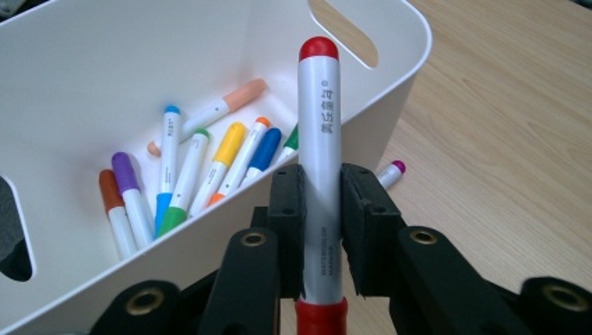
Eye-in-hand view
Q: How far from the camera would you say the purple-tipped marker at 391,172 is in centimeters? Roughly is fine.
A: 26
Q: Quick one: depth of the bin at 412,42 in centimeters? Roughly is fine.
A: 17
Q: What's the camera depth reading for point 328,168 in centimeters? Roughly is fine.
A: 10
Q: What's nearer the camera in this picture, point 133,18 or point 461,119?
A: point 133,18
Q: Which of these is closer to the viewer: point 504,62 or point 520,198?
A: point 520,198
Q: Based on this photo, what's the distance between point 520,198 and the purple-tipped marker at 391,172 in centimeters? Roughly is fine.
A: 11
